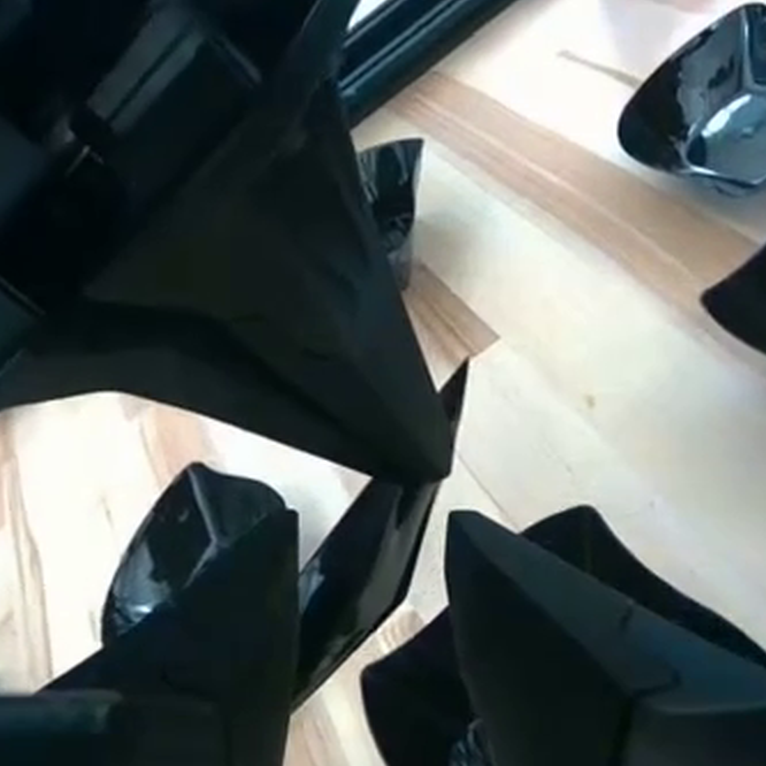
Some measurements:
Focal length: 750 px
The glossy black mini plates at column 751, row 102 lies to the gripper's right.
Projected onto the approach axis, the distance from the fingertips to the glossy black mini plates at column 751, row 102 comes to 21.2cm.
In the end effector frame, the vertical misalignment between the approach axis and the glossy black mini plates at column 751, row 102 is 7.3cm up.
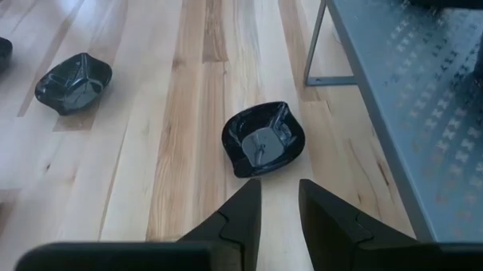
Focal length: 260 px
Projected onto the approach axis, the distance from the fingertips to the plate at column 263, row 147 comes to 18.1cm.
